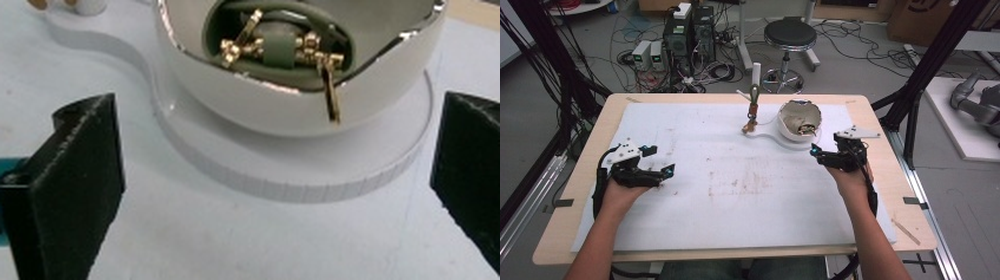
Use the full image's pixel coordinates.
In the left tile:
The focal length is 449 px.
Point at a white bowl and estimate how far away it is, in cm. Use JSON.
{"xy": [290, 93], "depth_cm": 17.5}
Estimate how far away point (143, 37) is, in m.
0.277
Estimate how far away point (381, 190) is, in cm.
23.3
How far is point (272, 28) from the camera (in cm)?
17.7
